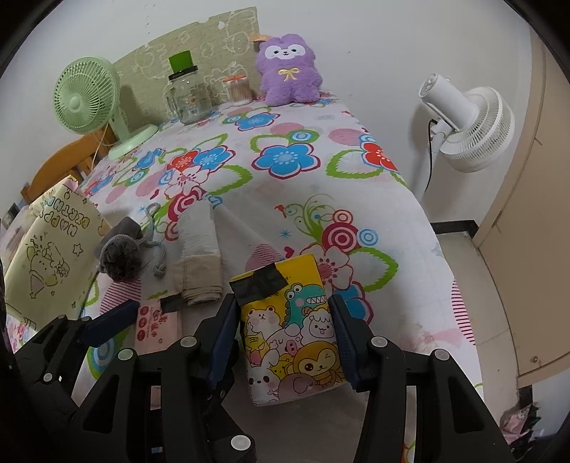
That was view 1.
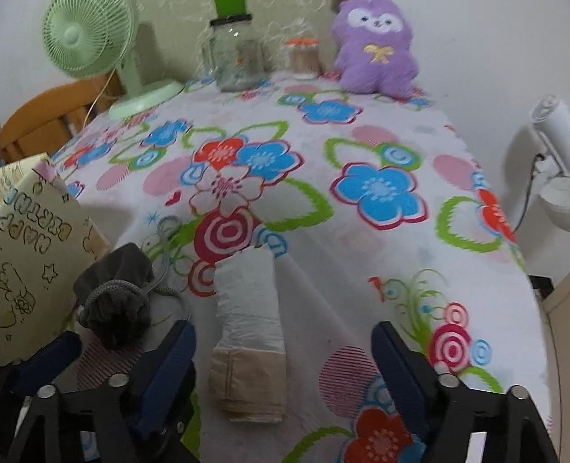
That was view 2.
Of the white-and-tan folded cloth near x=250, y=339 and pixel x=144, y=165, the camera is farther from pixel x=144, y=165.
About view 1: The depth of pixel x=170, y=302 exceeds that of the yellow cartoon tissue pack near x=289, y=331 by 3.9 centimetres.
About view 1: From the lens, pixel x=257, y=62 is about 38.1 centimetres away.
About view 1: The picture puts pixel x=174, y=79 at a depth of 34.3 centimetres.
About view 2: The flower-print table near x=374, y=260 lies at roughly 16.7 centimetres from the camera.
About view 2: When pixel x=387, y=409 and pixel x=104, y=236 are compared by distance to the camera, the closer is pixel x=387, y=409.
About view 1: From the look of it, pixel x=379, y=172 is 21.2 centimetres from the camera.
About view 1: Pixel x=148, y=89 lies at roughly 44.3 centimetres from the camera.
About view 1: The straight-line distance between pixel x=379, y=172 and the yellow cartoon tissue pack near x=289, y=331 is 19.4 centimetres.
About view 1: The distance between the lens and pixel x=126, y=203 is 25.5 centimetres.
